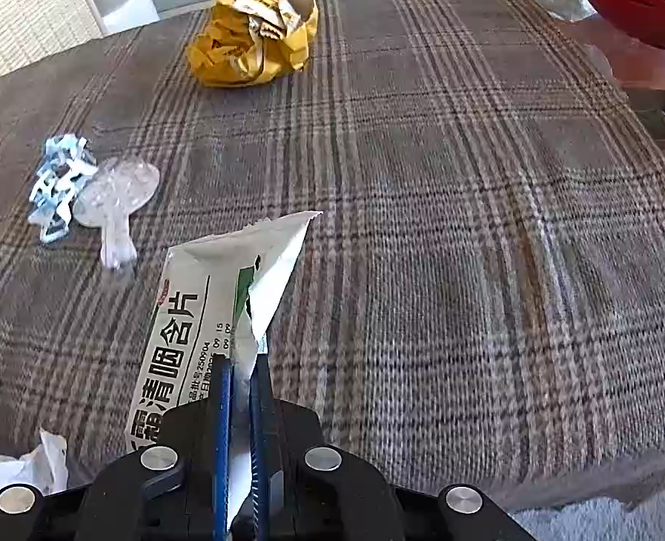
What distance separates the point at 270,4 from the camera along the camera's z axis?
0.311 metres

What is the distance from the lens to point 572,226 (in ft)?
0.777

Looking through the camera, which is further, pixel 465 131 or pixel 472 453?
pixel 465 131

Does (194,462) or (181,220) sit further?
(181,220)

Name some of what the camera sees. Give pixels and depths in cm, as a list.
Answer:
- plaid table (494, 231): 24.2 cm

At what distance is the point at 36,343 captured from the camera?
0.748 ft

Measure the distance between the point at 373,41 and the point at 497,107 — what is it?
0.472 feet

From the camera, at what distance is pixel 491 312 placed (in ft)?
0.701

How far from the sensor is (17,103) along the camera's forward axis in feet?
1.457

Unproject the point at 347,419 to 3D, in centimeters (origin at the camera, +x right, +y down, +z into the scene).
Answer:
(0.8, 6.4, 19.1)

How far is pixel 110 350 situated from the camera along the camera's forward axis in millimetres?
223

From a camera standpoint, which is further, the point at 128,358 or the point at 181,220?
the point at 181,220

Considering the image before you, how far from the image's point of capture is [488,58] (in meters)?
0.347

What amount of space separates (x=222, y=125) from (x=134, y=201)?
9.4cm

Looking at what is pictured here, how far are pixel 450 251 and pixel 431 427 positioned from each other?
9.3cm

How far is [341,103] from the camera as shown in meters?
0.328

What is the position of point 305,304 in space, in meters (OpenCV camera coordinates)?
(-0.013, 0.017, 0.229)

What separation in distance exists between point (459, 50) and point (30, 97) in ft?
1.609
